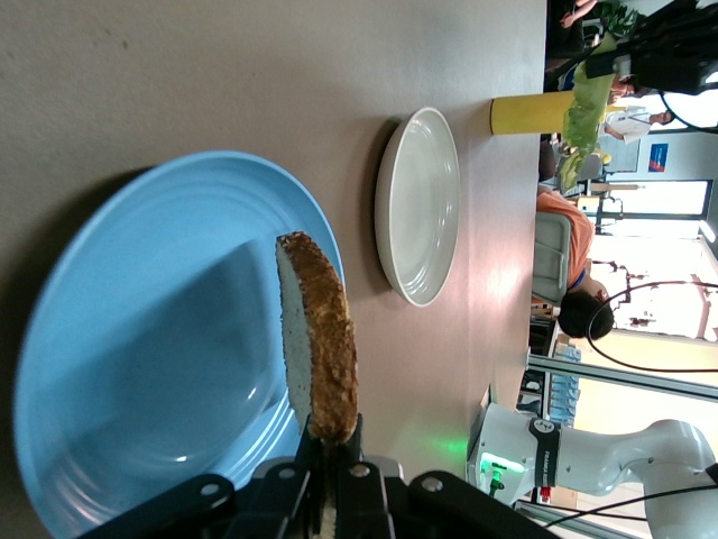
the point at (153, 456) depth (from camera) (centimetres) = 20.4
closer to camera (the slice near (321, 348) vs the plate near (146, 361)) = slice
camera range to the point at (171, 39) (centimetres) = 20.2
the point at (85, 492) depth (centimetres) = 17.0
the point at (144, 332) camera depth (centimetres) = 19.6
